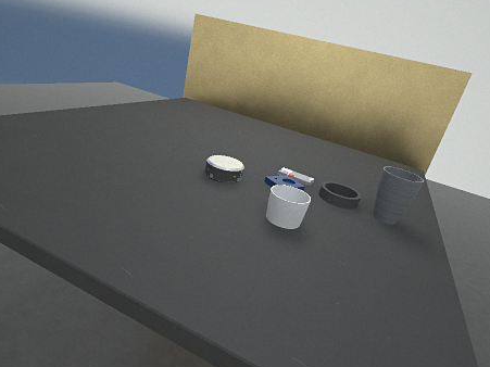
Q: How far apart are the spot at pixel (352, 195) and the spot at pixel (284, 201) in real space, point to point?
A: Approx. 11 inches
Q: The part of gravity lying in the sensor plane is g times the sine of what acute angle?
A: Approx. 68 deg
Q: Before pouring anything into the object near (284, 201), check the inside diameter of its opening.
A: Approx. 3 inches
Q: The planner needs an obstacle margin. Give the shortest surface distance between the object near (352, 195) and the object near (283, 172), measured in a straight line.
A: Approx. 1 inch
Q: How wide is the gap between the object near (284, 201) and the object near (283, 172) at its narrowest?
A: Approx. 7 inches
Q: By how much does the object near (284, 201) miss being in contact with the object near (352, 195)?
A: Approx. 5 inches
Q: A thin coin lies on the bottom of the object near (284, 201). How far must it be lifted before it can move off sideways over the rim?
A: Approx. 2 inches
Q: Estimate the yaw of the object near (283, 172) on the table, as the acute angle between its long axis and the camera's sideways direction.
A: Approx. 26 deg
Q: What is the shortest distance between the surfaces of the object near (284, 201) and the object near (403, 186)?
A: Approx. 7 inches
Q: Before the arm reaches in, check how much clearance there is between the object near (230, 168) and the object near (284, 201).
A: Approx. 5 inches
